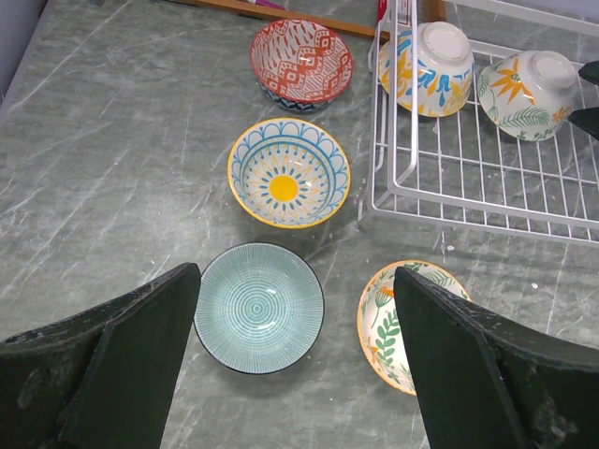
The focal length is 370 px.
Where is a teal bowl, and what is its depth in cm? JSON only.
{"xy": [259, 307], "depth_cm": 35.8}
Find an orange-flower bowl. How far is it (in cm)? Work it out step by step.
Pixel: (527, 82)
Endpoints: (527, 50), (527, 140)
Size in pixels = 140 - 50 = 90 px
Physical size ≈ 10.3 cm
Distance from the camera = focal length × physical size / size in pixels = 370 × 10.3 / 90 = 42.3 cm
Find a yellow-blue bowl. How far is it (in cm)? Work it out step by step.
Pixel: (288, 172)
Endpoints: (227, 173), (350, 173)
Size in pixels = 350 - 227 = 123 px
Physical size ≈ 12.4 cm
Distance from the camera = focal length × physical size / size in pixels = 370 × 12.4 / 123 = 37.3 cm
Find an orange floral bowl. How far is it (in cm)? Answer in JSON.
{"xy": [379, 323], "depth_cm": 37.7}
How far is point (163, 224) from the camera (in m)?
0.382
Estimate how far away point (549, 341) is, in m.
0.074
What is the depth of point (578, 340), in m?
0.420
